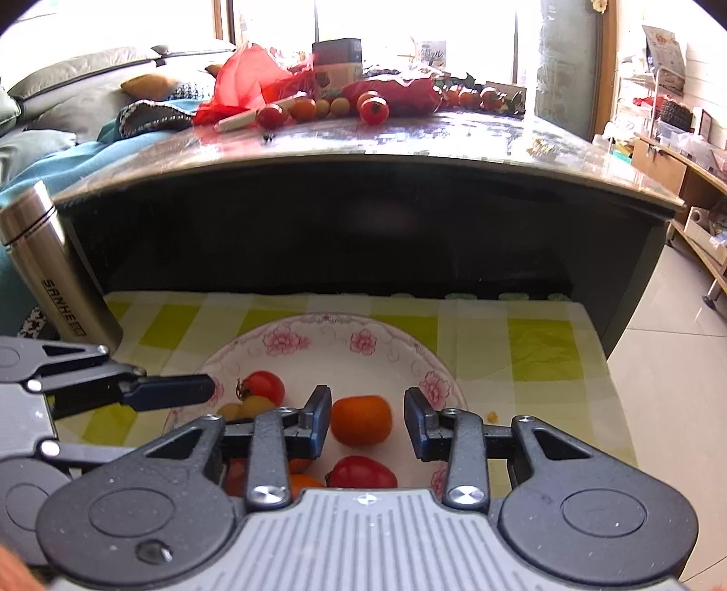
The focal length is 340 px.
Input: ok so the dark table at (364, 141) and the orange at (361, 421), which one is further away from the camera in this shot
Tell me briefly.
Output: That would be the dark table.
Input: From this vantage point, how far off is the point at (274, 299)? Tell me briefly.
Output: I'd say 0.303 m.
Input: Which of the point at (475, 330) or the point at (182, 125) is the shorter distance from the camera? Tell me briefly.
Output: The point at (475, 330) is closest.
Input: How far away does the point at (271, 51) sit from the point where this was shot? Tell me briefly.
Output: 0.403 m from the camera.
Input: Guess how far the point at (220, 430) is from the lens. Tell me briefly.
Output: I'd estimate 0.082 m.
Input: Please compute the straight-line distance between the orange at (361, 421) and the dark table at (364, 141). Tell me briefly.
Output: Roughly 0.188 m.
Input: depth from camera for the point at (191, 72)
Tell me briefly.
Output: 0.959 m or so.
